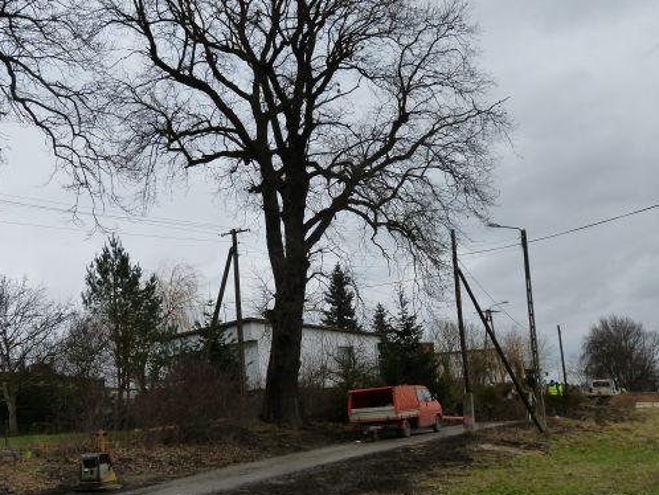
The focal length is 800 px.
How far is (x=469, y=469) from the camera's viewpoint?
2052cm

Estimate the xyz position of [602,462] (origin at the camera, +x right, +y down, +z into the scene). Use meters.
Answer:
(7.15, 5.62, 21.27)

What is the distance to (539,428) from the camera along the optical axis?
1227 inches

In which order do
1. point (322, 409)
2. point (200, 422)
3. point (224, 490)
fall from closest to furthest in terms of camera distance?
1. point (224, 490)
2. point (200, 422)
3. point (322, 409)

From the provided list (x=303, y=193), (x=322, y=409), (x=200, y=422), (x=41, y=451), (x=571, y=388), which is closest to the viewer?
(x=41, y=451)

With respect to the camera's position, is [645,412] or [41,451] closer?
[41,451]

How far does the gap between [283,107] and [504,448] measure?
1477cm

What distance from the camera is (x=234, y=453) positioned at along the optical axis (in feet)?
79.7

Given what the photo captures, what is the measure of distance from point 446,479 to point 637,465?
17.2ft

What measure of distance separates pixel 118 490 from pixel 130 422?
23.9 feet

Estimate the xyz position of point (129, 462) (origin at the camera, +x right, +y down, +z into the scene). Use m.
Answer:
(-5.17, 5.54, 20.81)

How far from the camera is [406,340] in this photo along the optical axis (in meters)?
44.5

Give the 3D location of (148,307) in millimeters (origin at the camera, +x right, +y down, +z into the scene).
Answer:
(-10233, 3407, 45498)

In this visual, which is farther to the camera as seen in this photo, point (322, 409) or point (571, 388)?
point (571, 388)

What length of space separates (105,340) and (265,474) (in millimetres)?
20946

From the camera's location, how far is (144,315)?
142 feet

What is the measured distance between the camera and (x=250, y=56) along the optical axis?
1182 inches

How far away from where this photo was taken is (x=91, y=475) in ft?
56.8

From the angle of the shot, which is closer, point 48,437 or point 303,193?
point 48,437

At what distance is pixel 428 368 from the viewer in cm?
4384

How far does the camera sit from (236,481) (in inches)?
717

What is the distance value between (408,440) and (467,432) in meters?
2.70

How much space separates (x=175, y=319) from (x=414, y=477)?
141 feet
